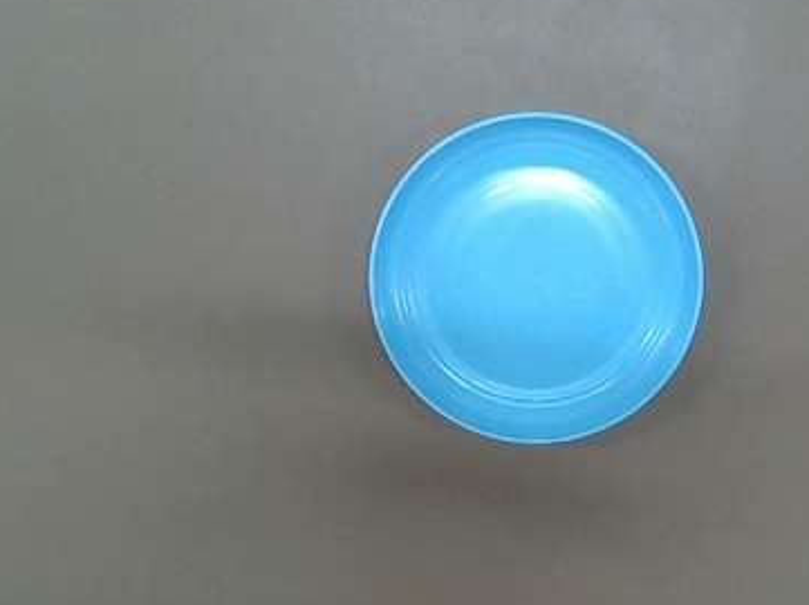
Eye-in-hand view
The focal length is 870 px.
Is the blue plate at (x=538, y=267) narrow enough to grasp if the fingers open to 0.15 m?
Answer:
nope
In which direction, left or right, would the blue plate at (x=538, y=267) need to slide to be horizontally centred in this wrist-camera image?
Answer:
left
